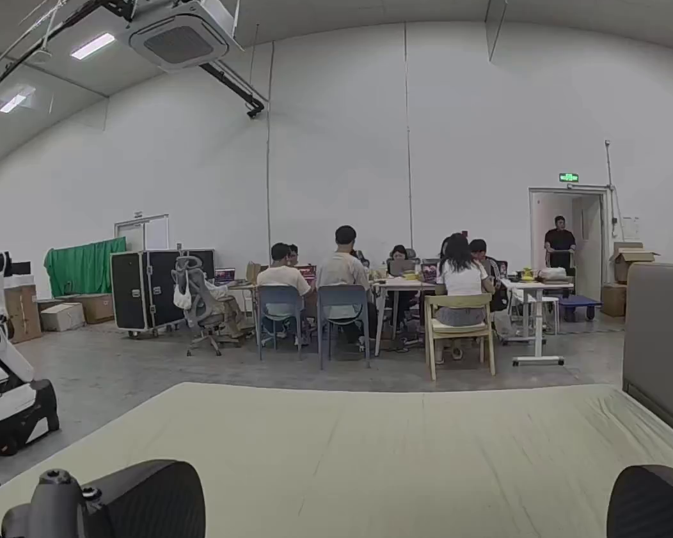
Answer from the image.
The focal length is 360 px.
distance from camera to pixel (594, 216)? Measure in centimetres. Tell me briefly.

Relative to the camera, pixel (594, 216) sits at a depth of 539.7 centimetres.

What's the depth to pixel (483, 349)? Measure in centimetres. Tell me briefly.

Along the camera's viewing axis, pixel (483, 349) is 315.3 centimetres out.

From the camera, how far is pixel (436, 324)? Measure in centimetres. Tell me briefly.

Seen from the camera, pixel (436, 324) lies at a depth of 295.7 centimetres.

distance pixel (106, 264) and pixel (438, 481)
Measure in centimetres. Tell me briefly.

The distance separating pixel (106, 264) and pixel (438, 481) is roughly 836.8 centimetres.

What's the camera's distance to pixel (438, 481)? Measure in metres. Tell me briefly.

From the lens, pixel (438, 481) is about 0.769 metres away.

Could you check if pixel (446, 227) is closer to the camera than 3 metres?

No

